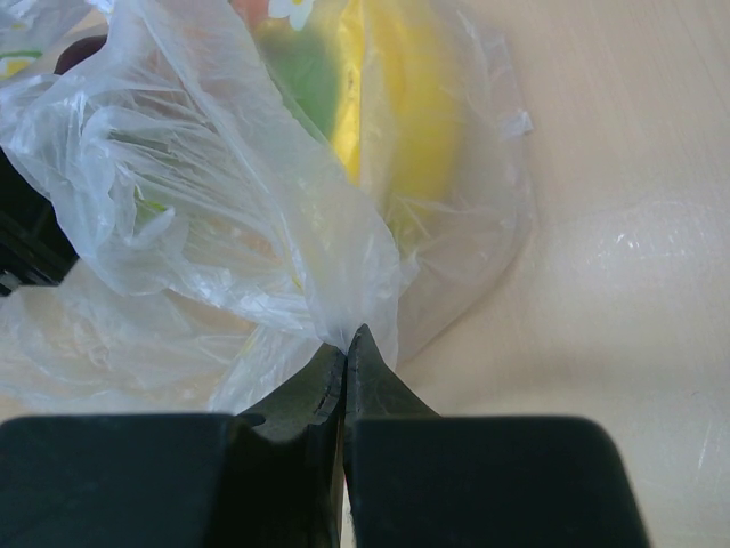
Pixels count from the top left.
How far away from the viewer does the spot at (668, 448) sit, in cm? approx. 19.1 centimetres
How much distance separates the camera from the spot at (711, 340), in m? approx. 0.189 metres
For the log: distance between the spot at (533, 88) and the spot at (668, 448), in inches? approx. 7.1 inches
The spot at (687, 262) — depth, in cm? approx. 19.5 centimetres
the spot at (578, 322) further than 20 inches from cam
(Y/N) N
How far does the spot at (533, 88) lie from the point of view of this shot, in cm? approx. 23.0 centimetres
